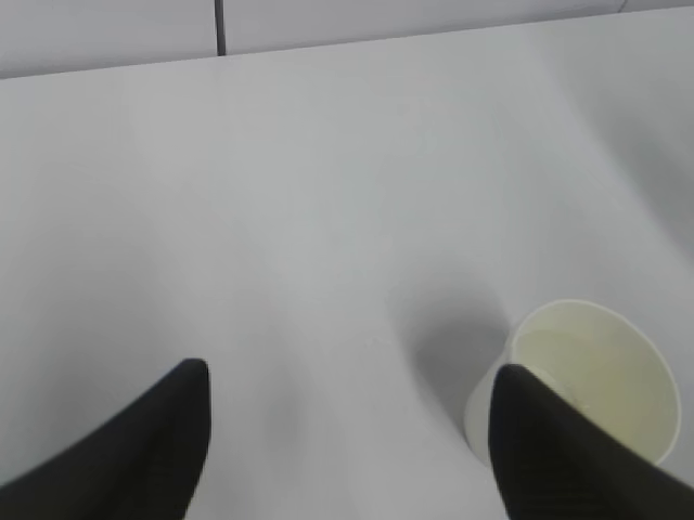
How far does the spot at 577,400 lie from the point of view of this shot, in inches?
10.8 in
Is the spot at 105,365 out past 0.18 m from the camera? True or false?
true
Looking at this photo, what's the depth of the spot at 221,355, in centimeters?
28.7 cm
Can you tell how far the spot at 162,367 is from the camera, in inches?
11.0 in
